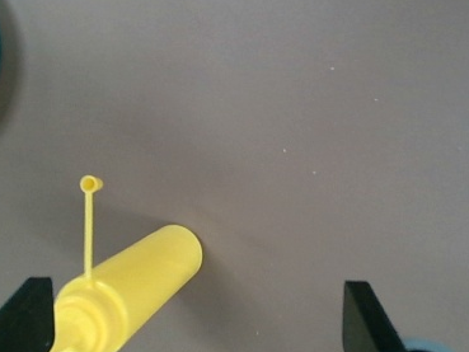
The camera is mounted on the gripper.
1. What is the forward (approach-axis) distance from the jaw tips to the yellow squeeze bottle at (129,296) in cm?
The yellow squeeze bottle at (129,296) is 11.4 cm ahead.
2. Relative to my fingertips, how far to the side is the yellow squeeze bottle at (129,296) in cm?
Around 5.0 cm left.
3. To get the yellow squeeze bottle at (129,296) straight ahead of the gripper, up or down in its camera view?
Shift down, then it points at the yellow squeeze bottle at (129,296).
